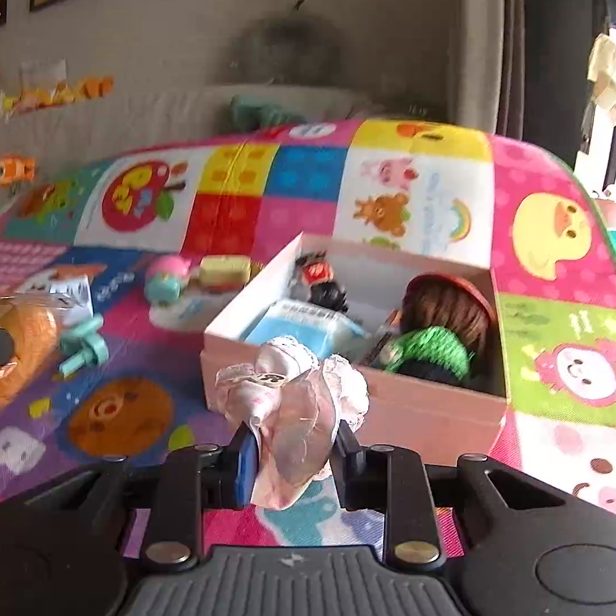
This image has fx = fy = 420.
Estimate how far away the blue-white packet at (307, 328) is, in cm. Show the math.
Real size ≈ 8.8 cm
Edge pixels: (260, 318), (367, 342)
Size in the image = √((367 - 260)² + (342 - 318)²) = 110 px
Distance = focal length × real size / size in the image = 420 × 8.8 / 110 = 33.6 cm
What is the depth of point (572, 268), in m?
0.458
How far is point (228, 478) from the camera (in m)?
0.092
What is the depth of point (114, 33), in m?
1.222
